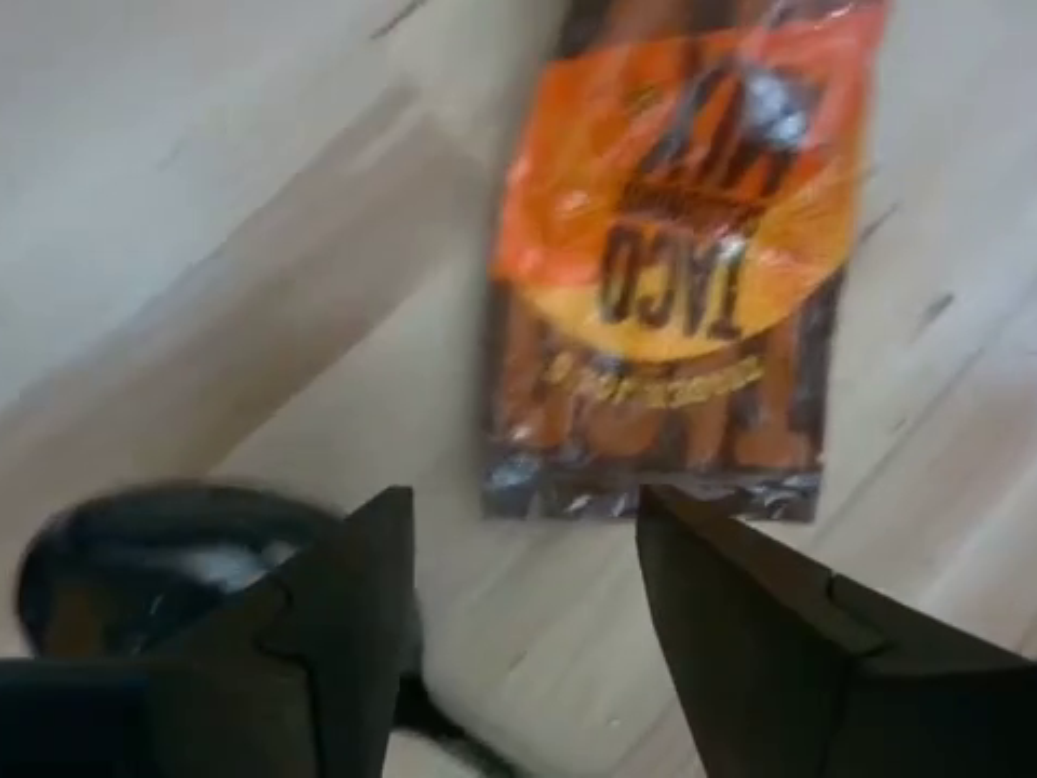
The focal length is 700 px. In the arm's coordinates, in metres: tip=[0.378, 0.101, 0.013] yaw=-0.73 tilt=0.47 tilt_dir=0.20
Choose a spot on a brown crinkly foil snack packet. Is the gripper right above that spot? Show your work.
Brown crinkly foil snack packet: pixel (677, 234)
Where the gripper would land: (495, 502)
Offset right in the picture ≈ 0.035 m
Offset up in the picture ≈ 0.051 m
Picture right, in the arm's axes = (cos(yaw), sin(yaw)) = (cos(-0.73), sin(-0.73)) = (0.745, -0.667)
Picture up, in the arm's axes = (-sin(yaw), cos(yaw)) = (0.667, 0.745)
Move = offset right × picture right + offset up × picture up = 0.035 × (0.745, -0.667) + 0.051 × (0.667, 0.745) = (0.060, 0.015) m
New position = tip + move = (0.378, 0.101) + (0.060, 0.015) = (0.438, 0.116) m
Distance to move = √(0.060² + 0.015²) = 0.062 m
Lined up (within 0.02 m)? 0.062 ≥ 0.02, so no
